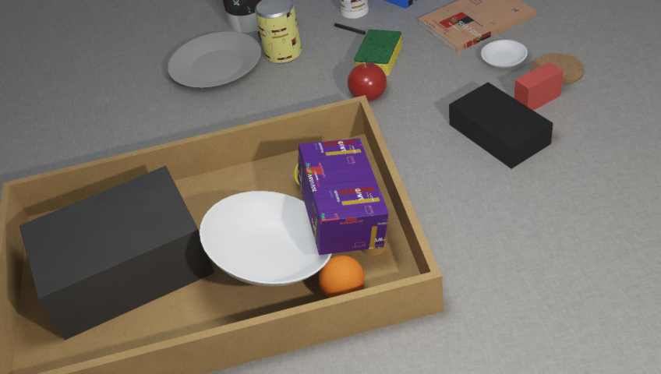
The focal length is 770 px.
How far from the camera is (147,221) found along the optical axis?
1082 millimetres

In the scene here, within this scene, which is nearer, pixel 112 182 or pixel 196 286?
pixel 196 286

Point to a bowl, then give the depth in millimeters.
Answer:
(262, 238), 1106 millimeters

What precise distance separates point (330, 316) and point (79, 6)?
3.702 feet

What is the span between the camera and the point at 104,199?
1.13 m

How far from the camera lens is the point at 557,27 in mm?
1456

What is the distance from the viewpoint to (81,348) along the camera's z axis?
3.480 feet

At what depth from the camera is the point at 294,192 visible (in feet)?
4.02

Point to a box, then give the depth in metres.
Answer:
(341, 196), 1.035 metres

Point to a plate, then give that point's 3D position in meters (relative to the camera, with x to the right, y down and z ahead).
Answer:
(214, 59), at (-0.230, -0.254, 1.524)

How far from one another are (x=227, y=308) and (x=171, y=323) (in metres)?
0.08

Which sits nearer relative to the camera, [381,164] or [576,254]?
[576,254]

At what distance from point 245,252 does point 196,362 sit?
0.557 ft

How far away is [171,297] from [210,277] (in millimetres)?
62

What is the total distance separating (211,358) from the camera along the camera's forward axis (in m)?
0.99

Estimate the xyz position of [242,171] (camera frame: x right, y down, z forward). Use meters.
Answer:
(-0.146, -0.025, 1.277)

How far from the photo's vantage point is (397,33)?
1.45 metres

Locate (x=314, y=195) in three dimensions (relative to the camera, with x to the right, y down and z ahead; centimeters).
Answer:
(-2.2, 1.1, 103.4)

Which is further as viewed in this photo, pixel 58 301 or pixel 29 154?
pixel 29 154

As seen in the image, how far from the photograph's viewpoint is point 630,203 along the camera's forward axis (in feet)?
3.68
